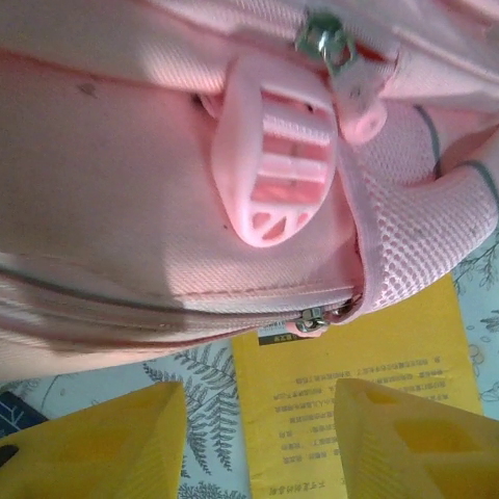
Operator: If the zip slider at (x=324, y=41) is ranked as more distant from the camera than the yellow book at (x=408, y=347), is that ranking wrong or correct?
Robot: Wrong
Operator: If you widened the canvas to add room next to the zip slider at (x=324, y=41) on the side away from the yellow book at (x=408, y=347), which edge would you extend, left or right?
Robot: Left
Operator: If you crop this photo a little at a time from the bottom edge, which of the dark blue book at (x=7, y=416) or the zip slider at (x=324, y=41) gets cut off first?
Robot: The dark blue book
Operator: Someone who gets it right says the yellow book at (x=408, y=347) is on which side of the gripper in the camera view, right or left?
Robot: Right
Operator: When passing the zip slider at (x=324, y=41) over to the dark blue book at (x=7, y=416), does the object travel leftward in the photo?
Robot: Yes
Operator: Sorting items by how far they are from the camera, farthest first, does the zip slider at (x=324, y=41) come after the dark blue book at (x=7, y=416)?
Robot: Yes
